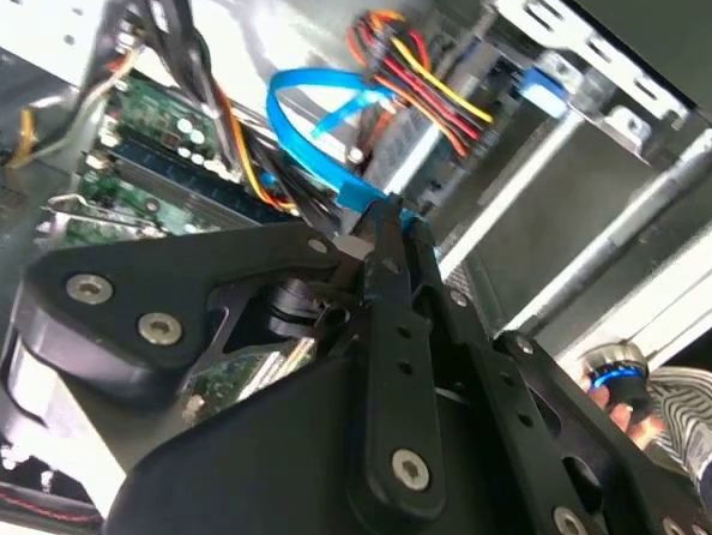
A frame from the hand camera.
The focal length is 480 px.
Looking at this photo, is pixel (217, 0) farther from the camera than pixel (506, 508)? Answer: Yep.
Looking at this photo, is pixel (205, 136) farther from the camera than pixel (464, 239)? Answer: Yep.
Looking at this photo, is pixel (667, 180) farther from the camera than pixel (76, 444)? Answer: Yep.
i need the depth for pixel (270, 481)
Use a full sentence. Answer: The range from the camera to pixel (270, 481) is 2.4 inches.
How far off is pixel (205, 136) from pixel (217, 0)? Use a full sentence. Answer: Measured point to point, pixel (217, 0) and pixel (205, 136) are 3.2 inches apart.
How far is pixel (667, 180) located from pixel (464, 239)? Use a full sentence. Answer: The distance separating pixel (667, 180) and pixel (464, 239) is roughly 3.1 inches.
